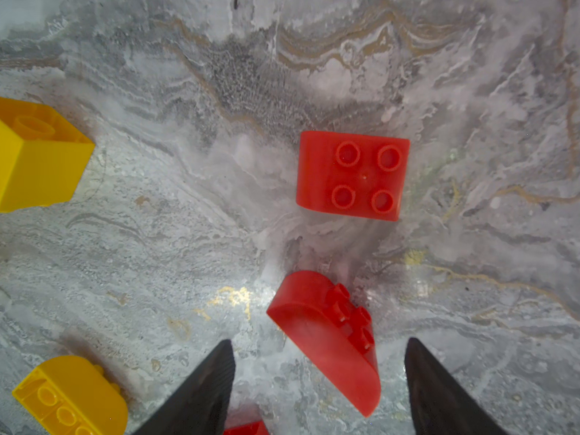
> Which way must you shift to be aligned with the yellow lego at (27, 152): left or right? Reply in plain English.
For alignment with the yellow lego at (27, 152), the direction of travel is left.
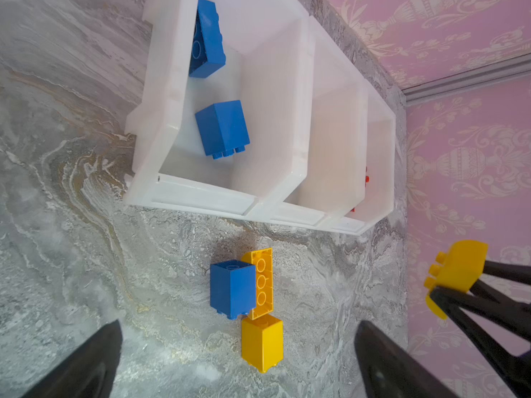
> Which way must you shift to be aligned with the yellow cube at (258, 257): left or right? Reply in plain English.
For alignment with the yellow cube at (258, 257), the direction of travel is right.
